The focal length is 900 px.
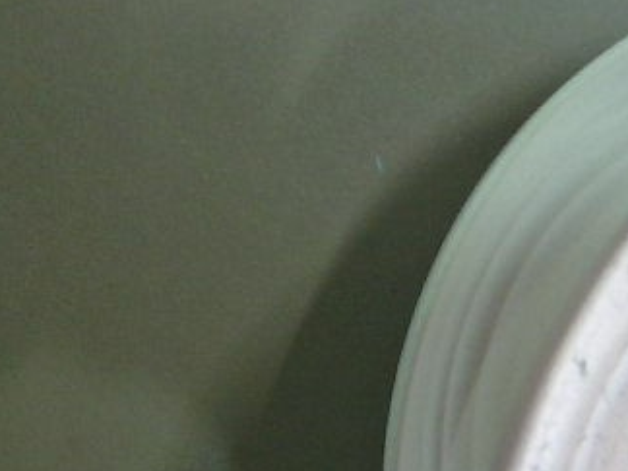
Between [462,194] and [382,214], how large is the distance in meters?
0.02

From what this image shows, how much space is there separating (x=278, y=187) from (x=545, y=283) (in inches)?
2.58

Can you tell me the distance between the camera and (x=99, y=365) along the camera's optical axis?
0.20 meters

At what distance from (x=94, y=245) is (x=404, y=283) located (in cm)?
6.9

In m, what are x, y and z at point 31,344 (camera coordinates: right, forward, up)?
(-0.058, 0.194, -0.022)

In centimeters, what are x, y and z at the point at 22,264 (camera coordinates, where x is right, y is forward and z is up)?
(-5.9, 19.2, -0.6)

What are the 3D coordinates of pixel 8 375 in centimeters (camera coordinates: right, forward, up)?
(-6.2, 19.3, -2.9)

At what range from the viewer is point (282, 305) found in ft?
0.67

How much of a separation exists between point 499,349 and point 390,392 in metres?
0.03

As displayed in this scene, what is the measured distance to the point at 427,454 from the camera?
205 millimetres

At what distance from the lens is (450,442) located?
0.672ft

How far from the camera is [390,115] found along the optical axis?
206 millimetres

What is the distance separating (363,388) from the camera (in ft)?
0.69

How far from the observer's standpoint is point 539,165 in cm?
20.2

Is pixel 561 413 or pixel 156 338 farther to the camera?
pixel 156 338

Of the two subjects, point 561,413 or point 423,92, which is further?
point 423,92

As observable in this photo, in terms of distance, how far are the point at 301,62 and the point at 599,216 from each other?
78 mm

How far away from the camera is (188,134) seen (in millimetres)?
197

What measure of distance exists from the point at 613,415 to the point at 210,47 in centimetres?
11.4

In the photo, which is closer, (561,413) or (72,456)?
(561,413)

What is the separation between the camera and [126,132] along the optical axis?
19.4 cm
